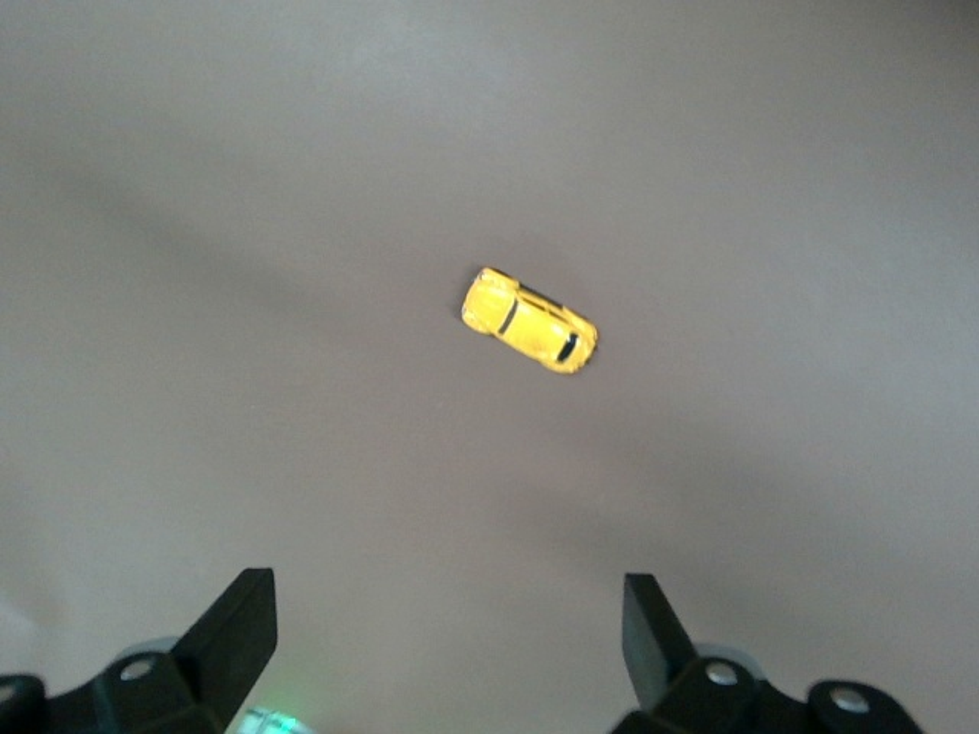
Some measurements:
Q1. From the tips of the fingers, how far is it to the yellow beetle car?
A. 49.4cm B. 29.9cm
A1. B

